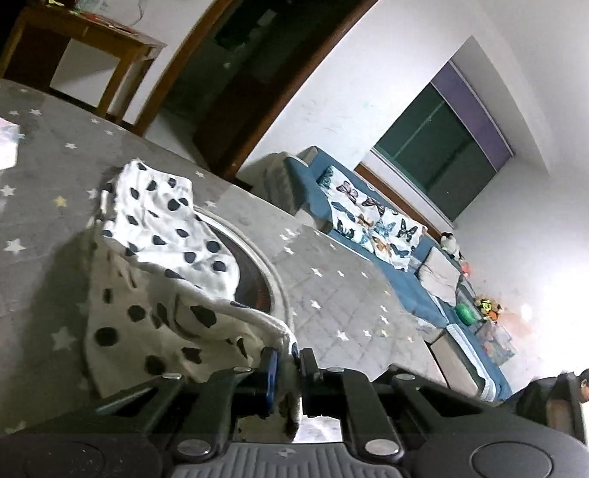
greater camera distance (pixel (416, 199), pixel (400, 93)) ... pixel (416, 199)
pixel (284, 36) depth estimate (m) ... 2.39
farther of pixel (257, 57) and pixel (307, 179) ... pixel (257, 57)
pixel (92, 134) range from camera (m) ... 0.49
distance from camera to pixel (393, 114) (m) ... 2.34
